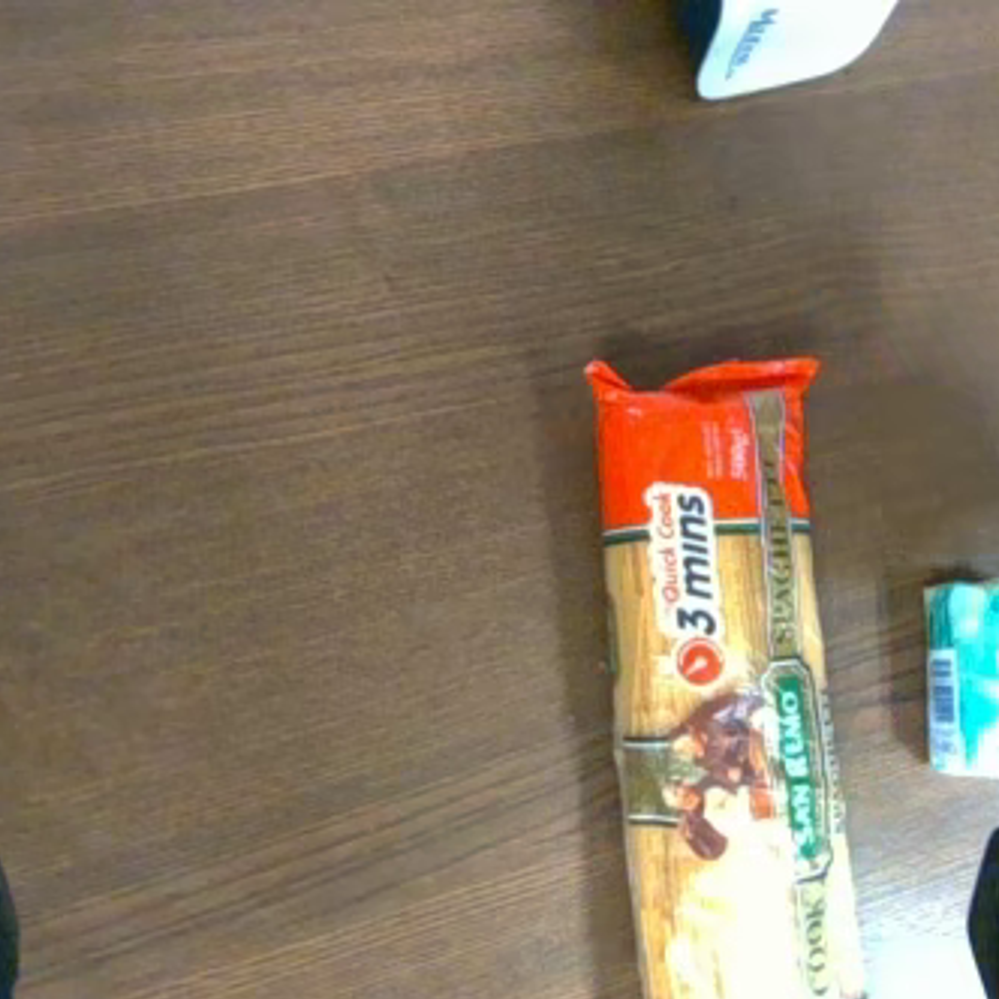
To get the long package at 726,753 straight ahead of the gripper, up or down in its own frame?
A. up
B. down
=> B
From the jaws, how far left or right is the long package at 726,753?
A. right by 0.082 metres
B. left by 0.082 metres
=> A
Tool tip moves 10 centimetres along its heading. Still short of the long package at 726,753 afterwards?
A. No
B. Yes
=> B
